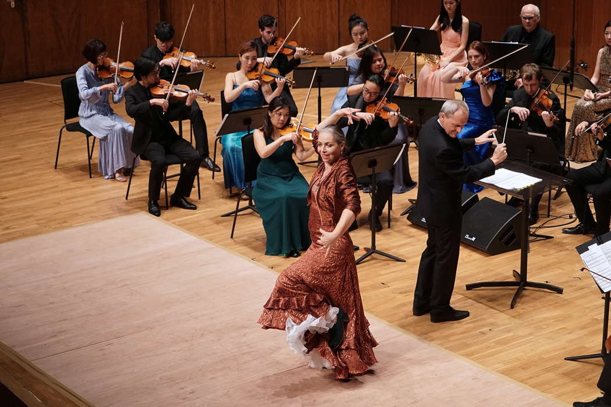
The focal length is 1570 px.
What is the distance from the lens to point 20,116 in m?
18.3

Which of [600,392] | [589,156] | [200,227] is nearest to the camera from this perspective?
[600,392]

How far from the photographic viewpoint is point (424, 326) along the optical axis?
350 inches

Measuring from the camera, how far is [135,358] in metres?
8.33

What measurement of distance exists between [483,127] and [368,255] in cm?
248

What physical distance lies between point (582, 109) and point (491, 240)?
360cm

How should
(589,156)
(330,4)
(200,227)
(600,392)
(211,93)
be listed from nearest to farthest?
(600,392)
(200,227)
(589,156)
(211,93)
(330,4)

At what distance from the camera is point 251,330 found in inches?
347

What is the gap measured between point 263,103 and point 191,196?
1.01 m

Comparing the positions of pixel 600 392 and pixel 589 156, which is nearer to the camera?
pixel 600 392

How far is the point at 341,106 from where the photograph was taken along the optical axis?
13966 mm

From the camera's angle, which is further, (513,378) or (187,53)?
(187,53)

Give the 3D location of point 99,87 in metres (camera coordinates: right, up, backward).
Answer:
(-1.80, 1.01, -13.68)

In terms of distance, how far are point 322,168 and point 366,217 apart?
450cm

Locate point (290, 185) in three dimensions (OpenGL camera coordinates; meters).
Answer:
(-0.11, 0.13, -11.11)

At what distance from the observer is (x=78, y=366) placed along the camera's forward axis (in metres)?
8.24

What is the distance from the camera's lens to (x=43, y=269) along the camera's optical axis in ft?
34.8

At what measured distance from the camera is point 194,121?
13.8m

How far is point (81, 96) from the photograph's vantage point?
1379 cm

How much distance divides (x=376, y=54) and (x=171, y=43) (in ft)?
9.77

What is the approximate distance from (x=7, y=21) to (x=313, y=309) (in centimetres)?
1456

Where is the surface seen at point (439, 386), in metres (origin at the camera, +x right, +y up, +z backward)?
(0.65, -0.89, -7.59)

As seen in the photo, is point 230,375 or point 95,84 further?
point 95,84
